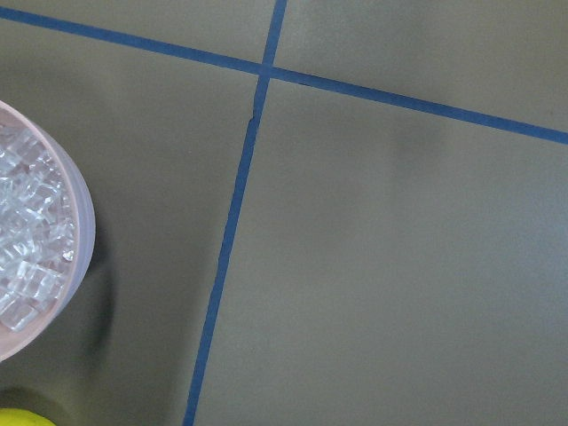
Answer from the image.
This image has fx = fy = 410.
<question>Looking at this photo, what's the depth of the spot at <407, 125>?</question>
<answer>Maybe 37.1 centimeters.</answer>
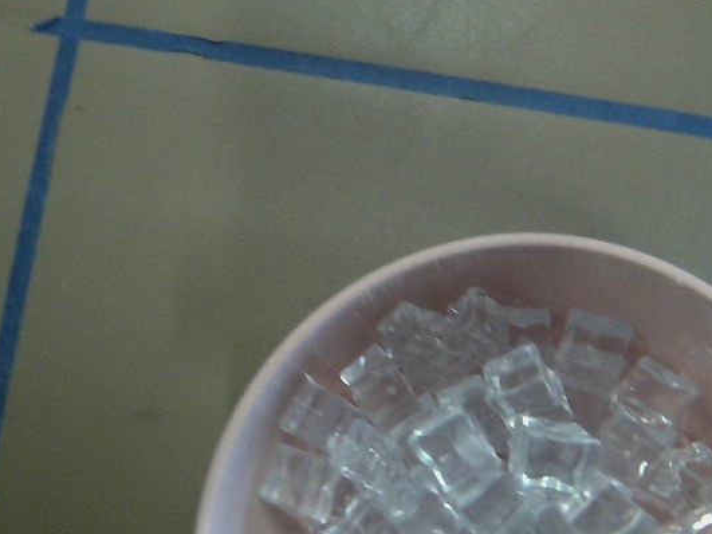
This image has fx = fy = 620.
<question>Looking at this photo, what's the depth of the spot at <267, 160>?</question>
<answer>Maybe 29.2 centimeters.</answer>
